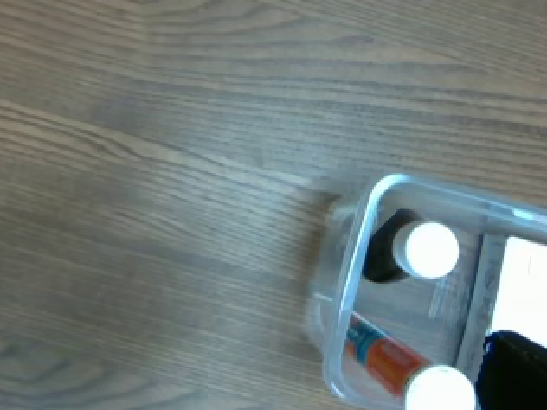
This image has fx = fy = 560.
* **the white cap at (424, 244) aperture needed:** 3 cm
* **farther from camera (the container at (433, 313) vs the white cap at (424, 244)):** the container
